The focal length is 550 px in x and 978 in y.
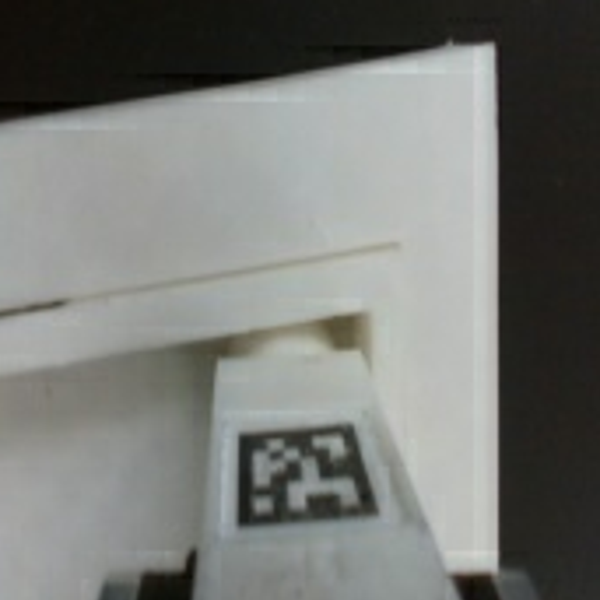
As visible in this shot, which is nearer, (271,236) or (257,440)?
(257,440)

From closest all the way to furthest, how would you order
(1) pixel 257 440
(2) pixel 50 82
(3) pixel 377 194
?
(1) pixel 257 440 < (3) pixel 377 194 < (2) pixel 50 82

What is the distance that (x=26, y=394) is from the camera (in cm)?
14.2

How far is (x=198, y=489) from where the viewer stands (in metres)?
0.15

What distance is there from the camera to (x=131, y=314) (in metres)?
0.11

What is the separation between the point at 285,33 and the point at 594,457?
105 millimetres

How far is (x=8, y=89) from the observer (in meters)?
0.13

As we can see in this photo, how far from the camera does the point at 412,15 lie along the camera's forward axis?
136 millimetres

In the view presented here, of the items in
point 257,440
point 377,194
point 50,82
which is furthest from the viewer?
point 50,82

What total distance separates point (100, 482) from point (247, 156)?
71 millimetres

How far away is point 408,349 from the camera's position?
0.12 meters

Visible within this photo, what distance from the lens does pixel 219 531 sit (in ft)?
0.24

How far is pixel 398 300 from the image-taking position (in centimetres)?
11.5

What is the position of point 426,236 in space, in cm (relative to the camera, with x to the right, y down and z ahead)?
(2.6, -0.7, 11.4)

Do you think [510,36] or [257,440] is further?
[510,36]

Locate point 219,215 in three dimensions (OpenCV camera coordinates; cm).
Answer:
(-1.6, -1.0, 11.2)

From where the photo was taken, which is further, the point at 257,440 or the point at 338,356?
the point at 338,356

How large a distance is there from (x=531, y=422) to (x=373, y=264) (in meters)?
0.06

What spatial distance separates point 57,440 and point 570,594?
5.61 inches

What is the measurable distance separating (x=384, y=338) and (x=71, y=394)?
0.08 m

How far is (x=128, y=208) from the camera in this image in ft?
0.36

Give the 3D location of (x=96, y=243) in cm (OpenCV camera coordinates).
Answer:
(-4.1, -0.6, 11.1)

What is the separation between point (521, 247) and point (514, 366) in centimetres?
1.8
